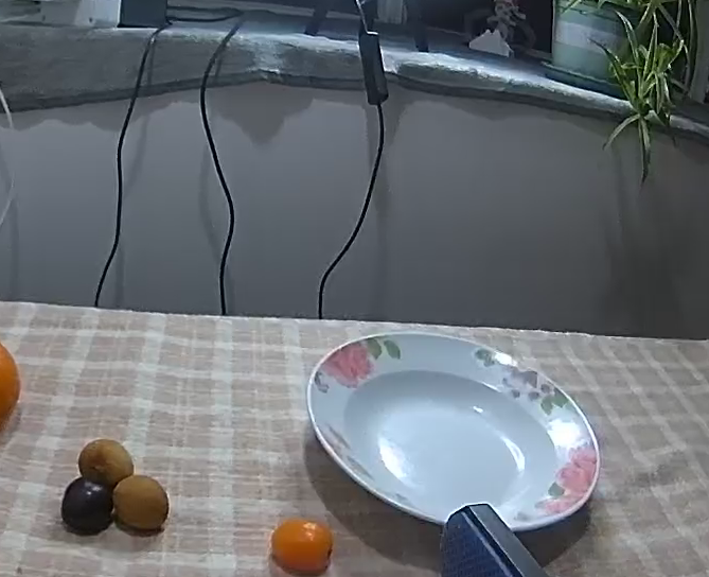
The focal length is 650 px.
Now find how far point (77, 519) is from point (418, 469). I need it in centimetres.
18.5
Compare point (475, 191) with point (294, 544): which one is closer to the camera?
point (294, 544)
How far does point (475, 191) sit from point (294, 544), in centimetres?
48.5
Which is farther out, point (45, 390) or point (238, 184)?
point (238, 184)
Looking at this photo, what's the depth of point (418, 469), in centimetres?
35.6
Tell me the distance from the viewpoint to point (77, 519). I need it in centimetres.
26.7
